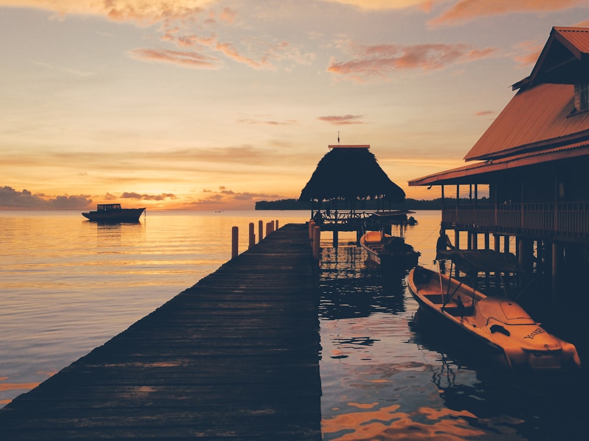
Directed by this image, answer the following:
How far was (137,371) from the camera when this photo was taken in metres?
6.54

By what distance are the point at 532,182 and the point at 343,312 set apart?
1255cm

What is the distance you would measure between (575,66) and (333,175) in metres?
24.3

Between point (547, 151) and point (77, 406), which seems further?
point (547, 151)

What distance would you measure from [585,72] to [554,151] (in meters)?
6.46

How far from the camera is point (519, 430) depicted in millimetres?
7824

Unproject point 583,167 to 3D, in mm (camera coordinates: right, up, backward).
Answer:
(11243, 2051, -19594)

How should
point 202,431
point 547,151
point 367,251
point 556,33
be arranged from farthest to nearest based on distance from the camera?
point 367,251 > point 556,33 > point 547,151 > point 202,431

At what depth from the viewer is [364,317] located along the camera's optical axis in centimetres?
1681

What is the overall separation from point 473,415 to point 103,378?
5.94 m

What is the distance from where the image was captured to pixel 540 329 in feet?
32.2

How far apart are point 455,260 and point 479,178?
516 inches

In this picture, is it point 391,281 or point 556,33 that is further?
point 391,281

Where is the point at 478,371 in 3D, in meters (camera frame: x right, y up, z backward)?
(3.90, -3.19, -10.67)

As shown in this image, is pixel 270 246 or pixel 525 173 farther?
pixel 270 246

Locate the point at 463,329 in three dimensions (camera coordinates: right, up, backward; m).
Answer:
(3.76, -2.41, -11.18)

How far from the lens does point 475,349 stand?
11.0m

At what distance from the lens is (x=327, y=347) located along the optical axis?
1284cm

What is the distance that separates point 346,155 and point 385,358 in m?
33.2

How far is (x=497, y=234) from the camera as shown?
21953 millimetres

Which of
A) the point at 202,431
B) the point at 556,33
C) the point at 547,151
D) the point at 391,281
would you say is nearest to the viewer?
the point at 202,431

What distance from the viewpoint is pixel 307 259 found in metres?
20.7

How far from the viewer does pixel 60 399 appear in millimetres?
5523
